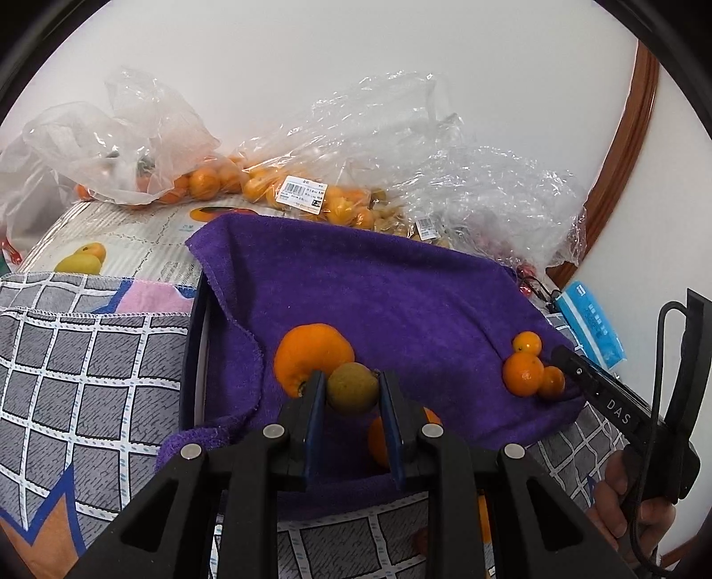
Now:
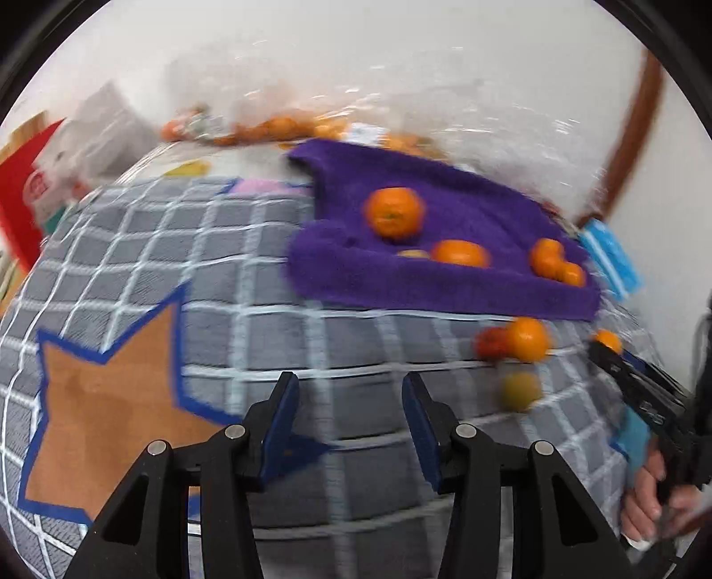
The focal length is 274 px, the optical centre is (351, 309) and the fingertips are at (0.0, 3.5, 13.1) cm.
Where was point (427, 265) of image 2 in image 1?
[355, 488]
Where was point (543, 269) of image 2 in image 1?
[520, 386]
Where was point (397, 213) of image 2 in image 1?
[306, 375]
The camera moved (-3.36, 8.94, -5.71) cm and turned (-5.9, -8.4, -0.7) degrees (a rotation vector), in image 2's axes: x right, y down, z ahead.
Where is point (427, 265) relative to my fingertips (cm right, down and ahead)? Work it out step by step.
In image 1: (355, 488)
Lens distortion: too large to triangulate
Depth by eye ≈ 15.5 cm
Right of the camera ≈ 4.5 cm
Down from the camera ≈ -2.6 cm
From the fingertips = (right, down, depth) − fingertips = (4.5, -2.6, 15.5) − (0.0, 3.5, 13.1) = (4.5, -6.1, 2.4) cm
Between the fingers? no
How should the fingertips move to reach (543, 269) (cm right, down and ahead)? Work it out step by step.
In image 1: (520, 386)
Lens distortion: too large to triangulate
Depth by eye ≈ 23.3 cm
Right of the camera ≈ 20.2 cm
Down from the camera ≈ -4.2 cm
From the fingertips = (right, down, depth) − fingertips = (20.2, -4.2, 23.3) − (0.0, 3.5, 13.1) = (20.2, -7.7, 10.2) cm
Between the fingers? no
